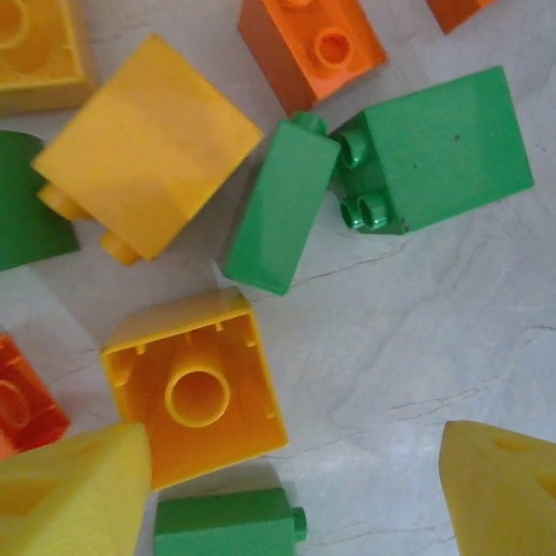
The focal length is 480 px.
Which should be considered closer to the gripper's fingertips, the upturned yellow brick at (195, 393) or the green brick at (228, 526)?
the upturned yellow brick
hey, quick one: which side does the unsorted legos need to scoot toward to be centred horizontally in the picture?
right
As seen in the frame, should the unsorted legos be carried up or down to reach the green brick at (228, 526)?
down
